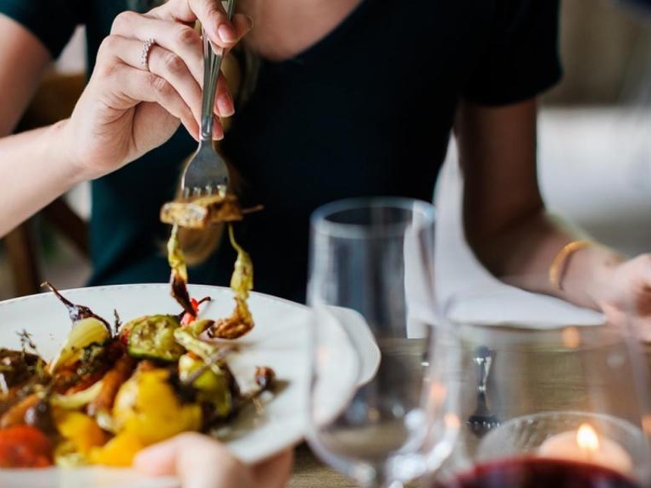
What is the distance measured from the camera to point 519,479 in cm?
48

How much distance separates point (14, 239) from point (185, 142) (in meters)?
0.48

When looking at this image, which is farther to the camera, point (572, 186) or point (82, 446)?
point (572, 186)

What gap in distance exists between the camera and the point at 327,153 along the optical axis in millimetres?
1293

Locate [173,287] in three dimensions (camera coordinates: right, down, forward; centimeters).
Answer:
(-13, 4, 79)

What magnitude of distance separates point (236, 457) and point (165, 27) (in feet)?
1.36

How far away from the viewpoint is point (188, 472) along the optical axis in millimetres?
534

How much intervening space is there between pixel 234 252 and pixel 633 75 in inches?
174

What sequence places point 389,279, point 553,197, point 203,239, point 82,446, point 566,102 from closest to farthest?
point 389,279 < point 82,446 < point 203,239 < point 553,197 < point 566,102

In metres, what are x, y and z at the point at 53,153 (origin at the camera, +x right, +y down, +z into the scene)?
(-0.28, -0.09, 0.96)

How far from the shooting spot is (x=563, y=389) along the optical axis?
0.53m

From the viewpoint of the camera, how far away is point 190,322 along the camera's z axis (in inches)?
30.1

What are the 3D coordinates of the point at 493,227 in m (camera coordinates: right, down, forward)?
(0.24, -0.02, 1.39)

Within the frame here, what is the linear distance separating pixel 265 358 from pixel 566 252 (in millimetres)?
587

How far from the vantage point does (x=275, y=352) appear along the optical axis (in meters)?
0.73

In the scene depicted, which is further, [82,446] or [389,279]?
[82,446]

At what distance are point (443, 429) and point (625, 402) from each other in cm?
9

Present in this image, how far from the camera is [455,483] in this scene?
48 centimetres

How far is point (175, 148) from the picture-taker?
122 centimetres

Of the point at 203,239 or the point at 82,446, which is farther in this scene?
the point at 203,239

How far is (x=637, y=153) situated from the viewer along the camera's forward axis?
14.6ft

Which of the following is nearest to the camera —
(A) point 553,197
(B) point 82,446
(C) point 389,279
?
(C) point 389,279

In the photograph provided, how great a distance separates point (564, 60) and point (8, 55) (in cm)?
447
